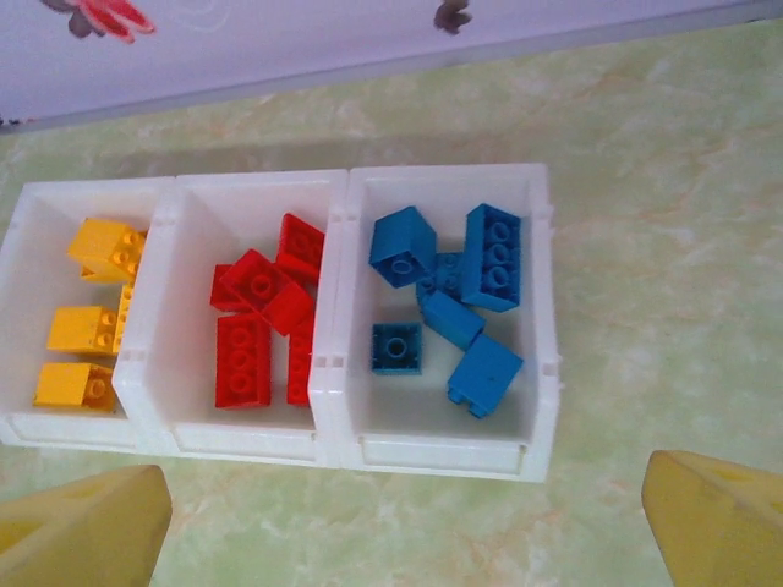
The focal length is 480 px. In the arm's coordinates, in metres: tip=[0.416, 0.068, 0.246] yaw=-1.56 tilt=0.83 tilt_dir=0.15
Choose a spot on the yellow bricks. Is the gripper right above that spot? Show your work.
Yellow bricks: at (78, 330)
Spot straight below the gripper: (459, 484)
Error right in the image ≈ -0.267 m
Error up in the image ≈ 0.109 m
Image right, in the arm's axes = (cos(yaw), sin(yaw)) = (cos(-1.56), sin(-1.56)) = (0.011, -1.000)
Image up, in the arm's axes = (-sin(yaw), cos(yaw)) = (1.000, 0.011)
Move = error right · image right + error up · image up = -0.267 · (0.011, -1.000) + 0.109 · (1.000, 0.011) = (0.106, 0.268) m
Target = tip + move = (0.416, 0.068) + (0.106, 0.268) = (0.522, 0.336) m
Distance to move = √(0.106² + 0.268²) = 0.288 m
Lined up (within 0.02 m)? 0.288 ≥ 0.02, so no
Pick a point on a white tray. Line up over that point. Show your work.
White tray: at (330, 367)
Spot straight below the gripper: (459, 484)
Error right in the image ≈ -0.062 m
Error up in the image ≈ 0.061 m
Image right, in the arm's axes = (cos(yaw), sin(yaw)) = (cos(-1.56), sin(-1.56)) = (0.011, -1.000)
Image up, in the arm's axes = (-sin(yaw), cos(yaw)) = (1.000, 0.011)
Move = error right · image right + error up · image up = -0.062 · (0.011, -1.000) + 0.061 · (1.000, 0.011) = (0.060, 0.063) m
Target = tip + move = (0.416, 0.068) + (0.060, 0.063) = (0.476, 0.131) m
Distance to move = √(0.060² + 0.063²) = 0.087 m
Lined up before the move (within 0.02 m)? 0.087 ≥ 0.02, so no
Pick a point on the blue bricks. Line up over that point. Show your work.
Blue bricks: at (492, 254)
Spot straight below the gripper: (459, 484)
Error right in the image ≈ 0.032 m
Error up in the image ≈ 0.136 m
Image right, in the arm's axes = (cos(yaw), sin(yaw)) = (cos(-1.56), sin(-1.56)) = (0.011, -1.000)
Image up, in the arm's axes = (-sin(yaw), cos(yaw)) = (1.000, 0.011)
Move = error right · image right + error up · image up = 0.032 · (0.011, -1.000) + 0.136 · (1.000, 0.011) = (0.136, -0.031) m
Target = tip + move = (0.416, 0.068) + (0.136, -0.031) = (0.552, 0.037) m
Distance to move = √(0.136² + (-0.031)²) = 0.139 m
Lined up before the move (within 0.02 m)? 0.139 ≥ 0.02, so no
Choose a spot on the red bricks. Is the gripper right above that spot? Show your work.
Red bricks: at (242, 355)
Spot straight below the gripper: (459, 484)
Error right in the image ≈ -0.143 m
Error up in the image ≈ 0.087 m
Image right, in the arm's axes = (cos(yaw), sin(yaw)) = (cos(-1.56), sin(-1.56)) = (0.011, -1.000)
Image up, in the arm's axes = (-sin(yaw), cos(yaw)) = (1.000, 0.011)
Move = error right · image right + error up · image up = -0.143 · (0.011, -1.000) + 0.087 · (1.000, 0.011) = (0.085, 0.144) m
Target = tip + move = (0.416, 0.068) + (0.085, 0.144) = (0.501, 0.212) m
Distance to move = √(0.085² + 0.144²) = 0.167 m
Lined up (within 0.02 m)? 0.167 ≥ 0.02, so no
